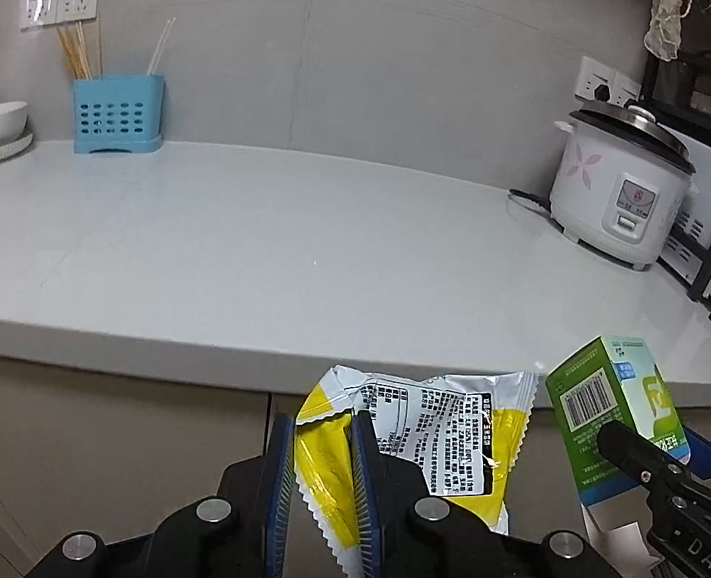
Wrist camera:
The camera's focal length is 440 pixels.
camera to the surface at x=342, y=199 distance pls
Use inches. 22.7 in, roughly.
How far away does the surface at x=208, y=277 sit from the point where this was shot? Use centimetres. Roughly 35.5 cm from the viewpoint.
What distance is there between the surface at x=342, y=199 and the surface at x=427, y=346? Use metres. They're about 0.304 m apart.
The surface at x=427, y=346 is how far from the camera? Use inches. It's about 13.0 in away.
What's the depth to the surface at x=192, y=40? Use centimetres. The camera is 62.2 cm from the surface at x=192, y=40.
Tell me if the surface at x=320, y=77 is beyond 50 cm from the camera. Yep.
